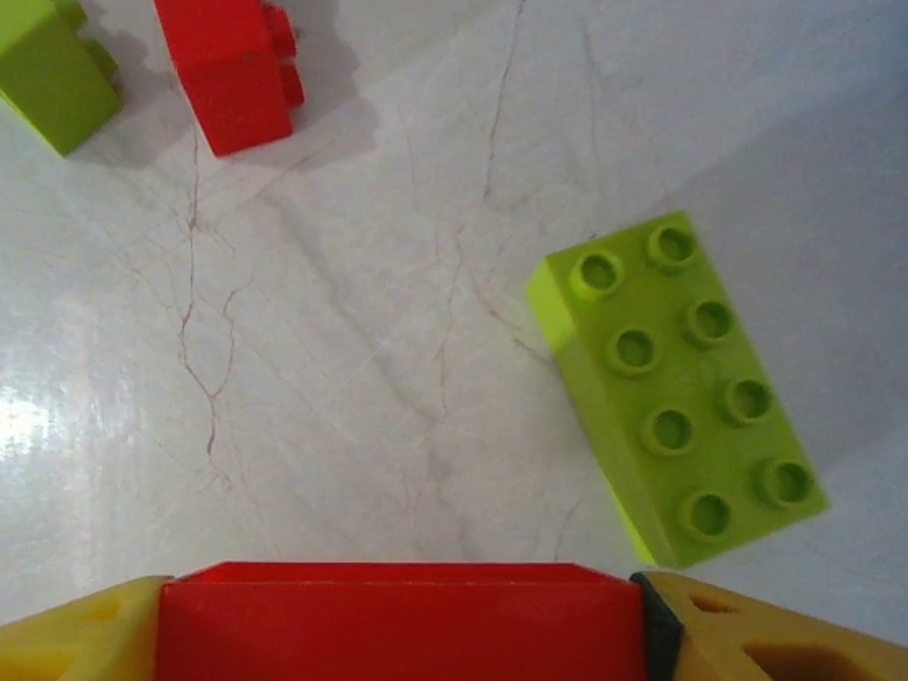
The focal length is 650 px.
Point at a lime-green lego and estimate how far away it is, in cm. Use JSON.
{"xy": [676, 387], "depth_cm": 12.0}
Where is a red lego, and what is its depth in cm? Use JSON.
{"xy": [397, 658], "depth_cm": 7.9}
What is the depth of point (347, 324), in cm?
14.2
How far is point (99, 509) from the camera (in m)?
0.133
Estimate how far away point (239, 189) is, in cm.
14.8
